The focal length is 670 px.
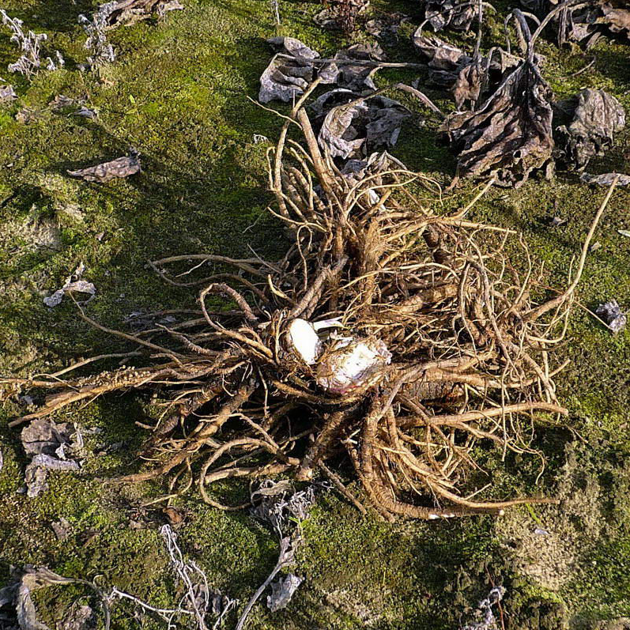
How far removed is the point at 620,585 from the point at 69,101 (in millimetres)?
3628

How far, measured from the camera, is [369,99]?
3830mm

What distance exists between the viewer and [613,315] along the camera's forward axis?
2.78 m

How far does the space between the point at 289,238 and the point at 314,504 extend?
1.33m

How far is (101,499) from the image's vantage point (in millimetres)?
2268

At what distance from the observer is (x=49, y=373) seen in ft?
8.82

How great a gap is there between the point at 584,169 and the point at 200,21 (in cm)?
273

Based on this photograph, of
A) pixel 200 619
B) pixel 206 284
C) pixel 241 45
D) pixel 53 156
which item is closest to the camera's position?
pixel 200 619

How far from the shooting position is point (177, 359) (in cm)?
237

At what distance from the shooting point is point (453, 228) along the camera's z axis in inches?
106

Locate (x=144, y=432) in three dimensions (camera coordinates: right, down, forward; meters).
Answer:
(-0.63, 0.44, 2.49)

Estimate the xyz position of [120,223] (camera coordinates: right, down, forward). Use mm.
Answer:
(-949, -447, 3265)

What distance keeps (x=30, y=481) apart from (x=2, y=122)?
233cm

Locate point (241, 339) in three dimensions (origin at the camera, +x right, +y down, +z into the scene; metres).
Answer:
(-0.24, 0.08, 2.20)

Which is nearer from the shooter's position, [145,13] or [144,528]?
[144,528]

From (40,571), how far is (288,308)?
3.72ft

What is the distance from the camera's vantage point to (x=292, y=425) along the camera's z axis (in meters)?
2.42

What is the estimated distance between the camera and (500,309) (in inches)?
98.4

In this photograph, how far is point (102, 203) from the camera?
3360 millimetres

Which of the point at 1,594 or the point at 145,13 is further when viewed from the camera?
the point at 145,13

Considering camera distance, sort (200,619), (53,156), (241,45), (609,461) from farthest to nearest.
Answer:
(241,45) > (53,156) > (609,461) > (200,619)

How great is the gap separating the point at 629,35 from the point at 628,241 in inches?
69.3

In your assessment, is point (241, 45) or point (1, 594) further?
point (241, 45)
